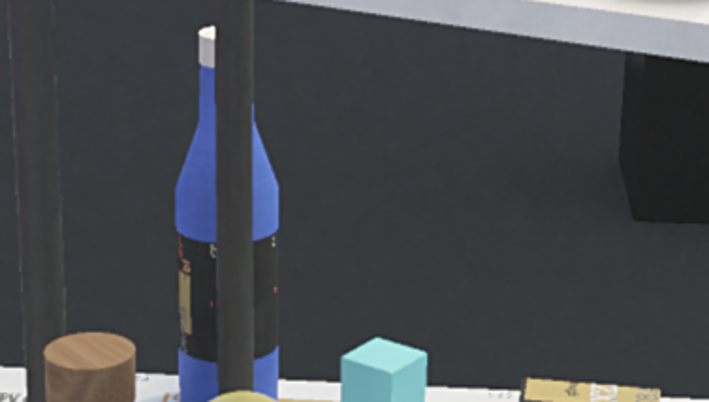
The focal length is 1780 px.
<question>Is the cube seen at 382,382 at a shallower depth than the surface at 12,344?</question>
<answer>yes</answer>
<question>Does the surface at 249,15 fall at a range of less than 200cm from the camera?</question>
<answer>yes</answer>
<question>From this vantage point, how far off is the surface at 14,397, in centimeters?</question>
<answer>108cm</answer>
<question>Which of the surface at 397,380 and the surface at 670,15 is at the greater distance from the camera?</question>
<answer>the surface at 397,380</answer>
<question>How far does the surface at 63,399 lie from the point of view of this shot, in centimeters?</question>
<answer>58cm</answer>
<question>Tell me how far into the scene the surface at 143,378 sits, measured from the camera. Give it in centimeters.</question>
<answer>111cm</answer>
